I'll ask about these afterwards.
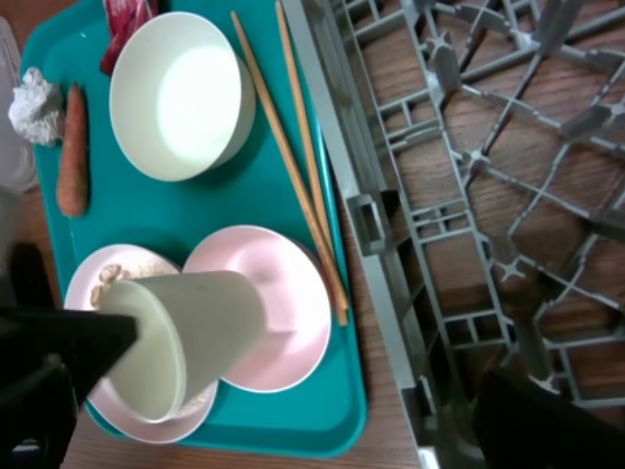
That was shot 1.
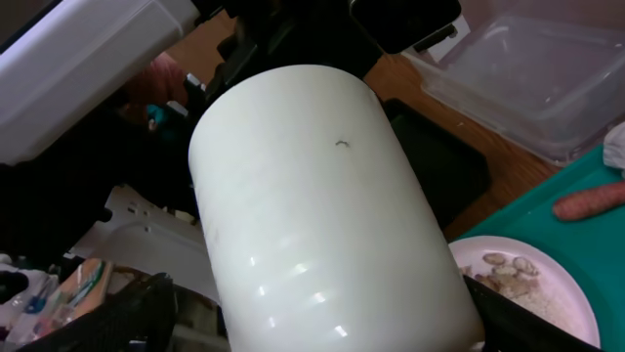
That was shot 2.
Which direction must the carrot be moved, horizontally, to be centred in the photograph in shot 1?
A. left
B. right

B. right

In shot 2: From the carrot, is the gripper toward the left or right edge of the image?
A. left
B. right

A. left

